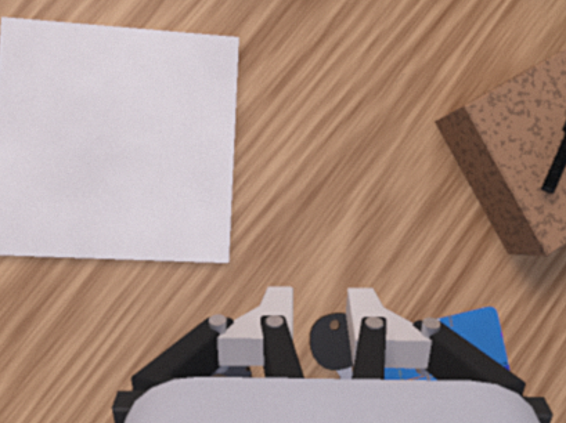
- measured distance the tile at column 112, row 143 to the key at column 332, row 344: 11 centimeters
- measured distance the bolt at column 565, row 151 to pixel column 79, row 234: 18 centimeters
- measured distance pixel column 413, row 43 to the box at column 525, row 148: 6 centimeters
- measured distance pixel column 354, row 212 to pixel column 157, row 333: 9 centimeters
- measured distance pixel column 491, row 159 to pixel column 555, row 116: 3 centimeters
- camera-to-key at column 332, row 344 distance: 22 centimeters
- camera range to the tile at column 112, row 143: 21 centimeters
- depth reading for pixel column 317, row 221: 22 centimeters
